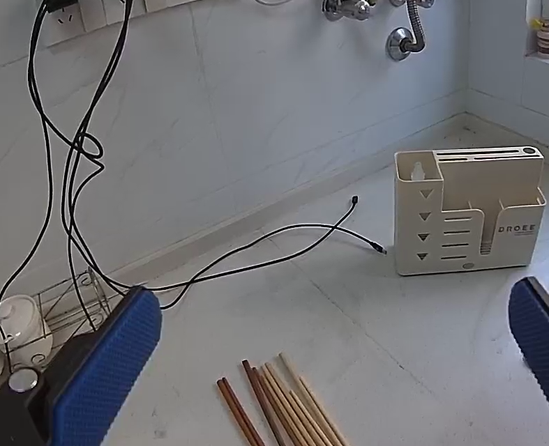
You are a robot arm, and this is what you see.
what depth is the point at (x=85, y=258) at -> 0.628 metres
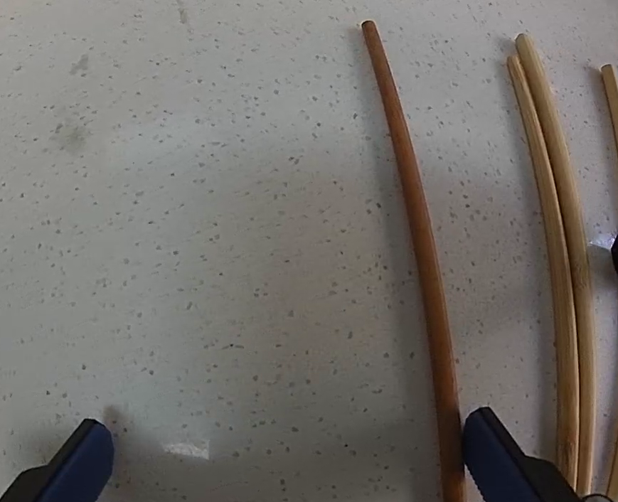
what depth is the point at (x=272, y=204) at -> 0.127 metres
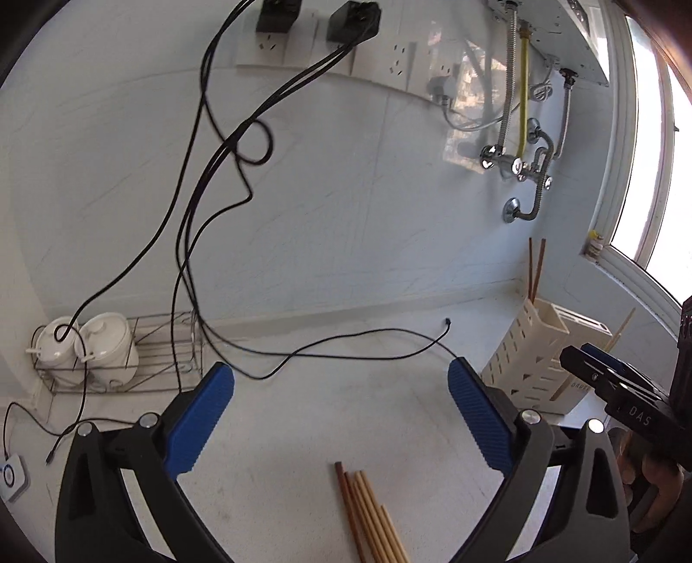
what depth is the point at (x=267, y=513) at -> 0.205 metres
